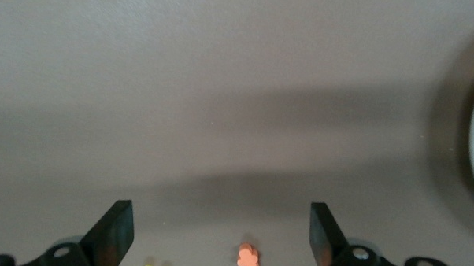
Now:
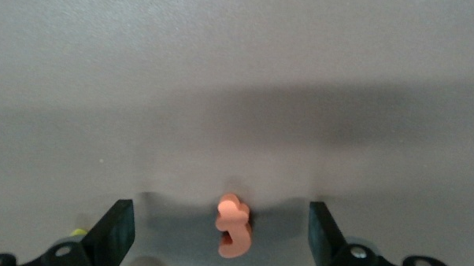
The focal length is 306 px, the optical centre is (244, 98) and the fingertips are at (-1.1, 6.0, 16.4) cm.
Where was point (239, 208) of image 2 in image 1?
[252, 252]
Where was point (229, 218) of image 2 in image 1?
[246, 259]
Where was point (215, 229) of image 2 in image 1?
[235, 264]
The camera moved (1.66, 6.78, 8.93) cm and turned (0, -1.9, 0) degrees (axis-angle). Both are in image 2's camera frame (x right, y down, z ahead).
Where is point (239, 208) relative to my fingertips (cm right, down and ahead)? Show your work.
Same point in image 1: (252, 252)
Lens distortion: small
Corrected for the turn = (252, 252) rotated by (0, 1.9, 0) degrees = (262, 252)
Shift in y = 252 − 208 = 44 px
Pixels from centre = 252 − 98 = 154 px
Depth = (focal length × move down − pixels from centre × move ahead) ÷ shift = (306 × 6.78 − 154 × 8.93) ÷ 44 = (2074.68 − 1375.22) ÷ 44 = 699.46 ÷ 44 = 15.9 cm
Right of the camera = (x − centre x) × depth ÷ focal length = (239 − 244) × 15.9 ÷ 306 = -0.3 cm
Down from the camera = (y − centre y) × depth ÷ focal length = (208 − 98) × 15.9 ÷ 306 = 5.7 cm
From the fingertips = (right, down, depth) − fingertips = (-0.3, 5.7, 15.9) − (-1.1, 6.0, 16.4) = (0.8, -0.3, -0.5) cm
Would the fingertips close on that exact spot? yes
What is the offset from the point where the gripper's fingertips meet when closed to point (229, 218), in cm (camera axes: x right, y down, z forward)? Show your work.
Same point in image 1: (246, 259)
Lens distortion: small
Corrected for the turn = (246, 259) rotated by (0, 1.9, 0) degrees = (256, 259)
Shift in y = 259 − 218 = 41 px
Pixels from centre = 259 − 98 = 161 px
Depth = (focal length × move down − pixels from centre × move ahead) ÷ shift = (306 × 6.78 − 161 × 8.93) ÷ 41 = (2074.68 − 1437.73) ÷ 41 = 636.95 ÷ 41 = 15.5 cm
Right of the camera = (x − centre x) × depth ÷ focal length = (229 − 244) × 15.5 ÷ 306 = -0.8 cm
Down from the camera = (y − centre y) × depth ÷ focal length = (218 − 98) × 15.5 ÷ 306 = 6.1 cm
From the fingertips = (right, down, depth) − fingertips = (-0.8, 6.1, 15.5) − (-1.1, 6.0, 16.4) = (0.3, 0.1, -0.9) cm
Would the fingertips close on that exact spot? yes
